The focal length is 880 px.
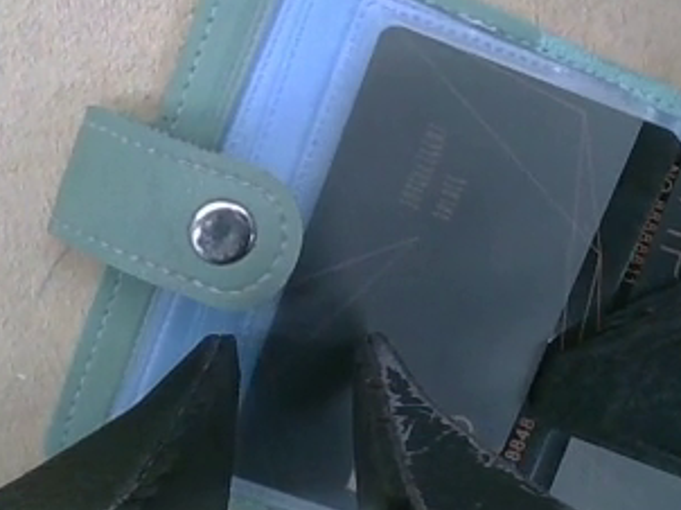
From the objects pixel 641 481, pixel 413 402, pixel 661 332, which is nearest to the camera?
pixel 413 402

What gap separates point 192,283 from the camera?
0.431ft

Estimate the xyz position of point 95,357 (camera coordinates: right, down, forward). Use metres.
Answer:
(-0.043, 0.018, 0.157)

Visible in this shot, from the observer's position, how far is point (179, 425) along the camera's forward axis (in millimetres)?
101

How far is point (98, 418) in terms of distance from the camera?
0.159m

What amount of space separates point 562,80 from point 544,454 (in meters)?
0.072

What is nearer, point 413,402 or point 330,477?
point 413,402

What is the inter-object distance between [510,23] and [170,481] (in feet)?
0.361

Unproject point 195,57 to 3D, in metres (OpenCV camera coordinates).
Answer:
(-0.025, -0.033, 0.147)

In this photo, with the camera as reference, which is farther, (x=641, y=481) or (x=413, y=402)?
(x=641, y=481)

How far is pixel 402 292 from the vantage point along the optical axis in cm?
15.7

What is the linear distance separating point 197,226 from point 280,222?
0.012 metres

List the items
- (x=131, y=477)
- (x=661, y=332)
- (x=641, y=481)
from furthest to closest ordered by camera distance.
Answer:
(x=641, y=481) > (x=661, y=332) > (x=131, y=477)

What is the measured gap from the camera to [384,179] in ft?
0.499

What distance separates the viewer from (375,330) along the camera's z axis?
0.518ft

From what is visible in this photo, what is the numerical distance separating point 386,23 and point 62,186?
60 millimetres

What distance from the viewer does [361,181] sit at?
151 mm

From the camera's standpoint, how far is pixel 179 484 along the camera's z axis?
0.297 ft

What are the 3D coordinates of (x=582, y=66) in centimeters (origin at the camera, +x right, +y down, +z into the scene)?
(4.6, -3.5, 16.3)

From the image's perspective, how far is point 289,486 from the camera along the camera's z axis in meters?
0.164

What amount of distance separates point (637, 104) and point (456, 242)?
0.145ft

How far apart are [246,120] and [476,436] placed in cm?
7.3

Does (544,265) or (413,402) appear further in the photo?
(544,265)
